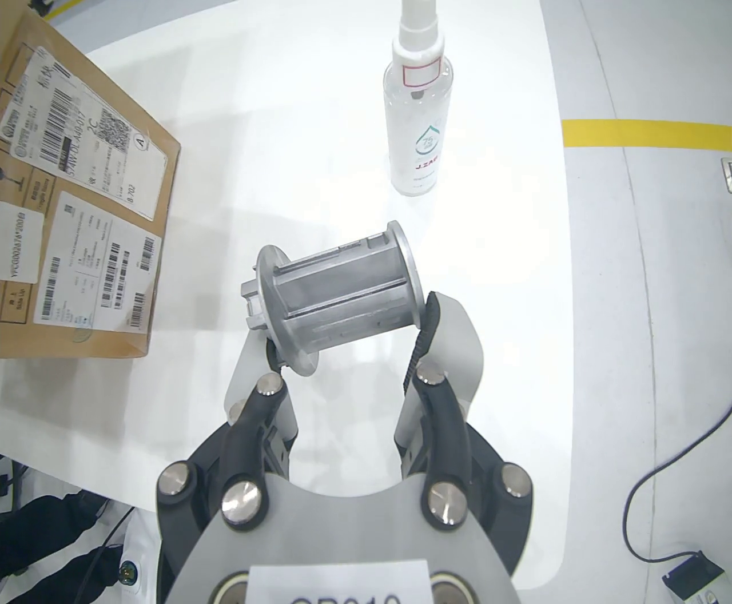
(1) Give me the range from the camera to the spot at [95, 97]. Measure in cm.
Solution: 19.9 cm.
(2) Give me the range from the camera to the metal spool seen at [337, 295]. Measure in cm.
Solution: 11.0 cm.
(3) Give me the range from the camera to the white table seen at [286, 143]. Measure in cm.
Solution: 27.4 cm.
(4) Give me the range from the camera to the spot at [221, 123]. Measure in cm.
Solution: 29.4 cm.
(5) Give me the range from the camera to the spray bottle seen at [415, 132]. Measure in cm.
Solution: 16.9 cm.
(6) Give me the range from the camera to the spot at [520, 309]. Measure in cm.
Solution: 21.4 cm.
